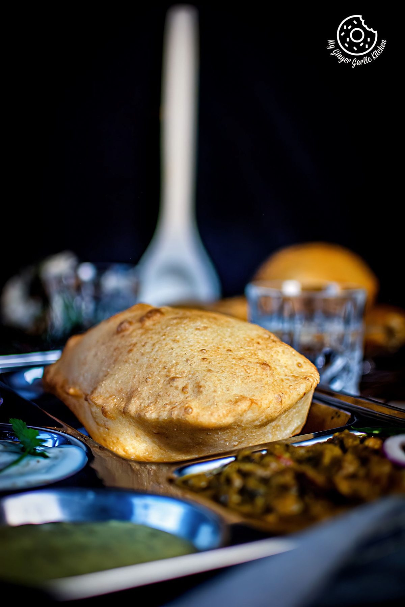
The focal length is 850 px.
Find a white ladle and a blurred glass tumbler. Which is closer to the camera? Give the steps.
White ladle: at (175, 219), depth ~ 87.5 cm
Blurred glass tumbler: at (315, 325), depth ~ 50.8 cm
Comparison: 50.8 < 87.5
Closer to the camera: blurred glass tumbler
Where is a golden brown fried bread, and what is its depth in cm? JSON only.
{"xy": [182, 383], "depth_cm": 36.6}
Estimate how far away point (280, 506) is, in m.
0.309
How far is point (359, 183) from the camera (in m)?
0.796
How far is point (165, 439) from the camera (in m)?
0.367
